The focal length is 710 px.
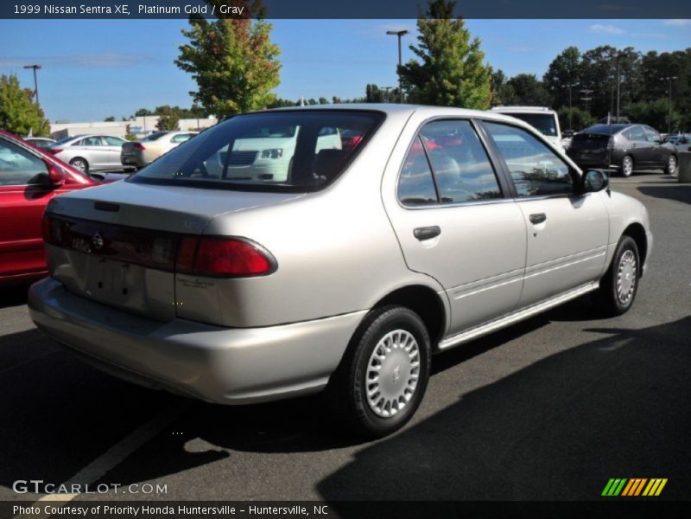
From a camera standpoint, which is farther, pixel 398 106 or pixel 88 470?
pixel 398 106

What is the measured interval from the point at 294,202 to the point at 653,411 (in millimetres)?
2261

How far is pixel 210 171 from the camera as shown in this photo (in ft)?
12.4

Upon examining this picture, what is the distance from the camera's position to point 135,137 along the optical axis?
49375 millimetres

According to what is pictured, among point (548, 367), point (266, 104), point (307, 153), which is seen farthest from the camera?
point (266, 104)

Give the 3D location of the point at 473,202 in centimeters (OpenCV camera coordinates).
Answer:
(72, -32, 399)

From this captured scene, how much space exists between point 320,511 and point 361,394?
24.5 inches

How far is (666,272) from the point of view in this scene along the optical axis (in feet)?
24.5

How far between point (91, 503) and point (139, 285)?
36.1 inches

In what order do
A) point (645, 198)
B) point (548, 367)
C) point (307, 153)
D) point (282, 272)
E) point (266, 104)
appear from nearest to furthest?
point (282, 272), point (307, 153), point (548, 367), point (645, 198), point (266, 104)

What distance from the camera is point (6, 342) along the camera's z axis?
4.98 metres

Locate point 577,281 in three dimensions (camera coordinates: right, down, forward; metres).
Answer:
(1.62, 0.15, 4.95)

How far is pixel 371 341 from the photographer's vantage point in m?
3.28

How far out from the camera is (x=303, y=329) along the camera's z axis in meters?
3.00

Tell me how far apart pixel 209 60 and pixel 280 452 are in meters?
26.2

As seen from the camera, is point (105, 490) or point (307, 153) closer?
point (105, 490)

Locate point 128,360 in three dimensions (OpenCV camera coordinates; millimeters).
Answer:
(-944, 437, 3086)

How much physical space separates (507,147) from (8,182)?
13.2 ft

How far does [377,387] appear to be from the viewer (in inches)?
134

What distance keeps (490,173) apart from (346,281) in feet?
4.94

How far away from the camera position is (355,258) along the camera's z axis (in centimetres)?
318

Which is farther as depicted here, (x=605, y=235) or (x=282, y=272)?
(x=605, y=235)

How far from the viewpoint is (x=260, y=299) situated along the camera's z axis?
9.43 ft
